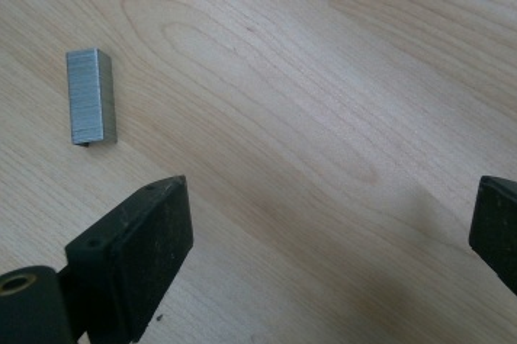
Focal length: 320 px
Operator: What's the camera depth reading for the staples?
Robot: approximately 11.8 cm
Operator: If you measured the staples with a tape, what would you get along its longest side?
Robot: approximately 3.5 cm
